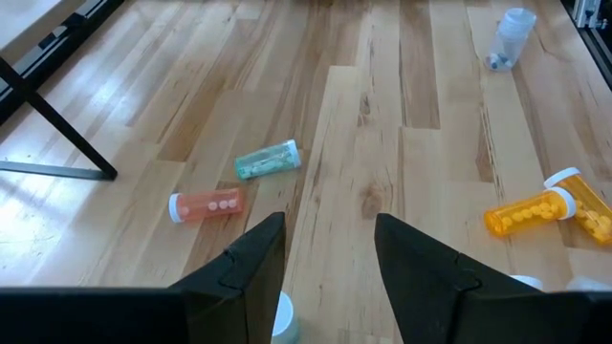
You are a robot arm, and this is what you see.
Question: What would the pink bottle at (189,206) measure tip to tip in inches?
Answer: 2.5 inches

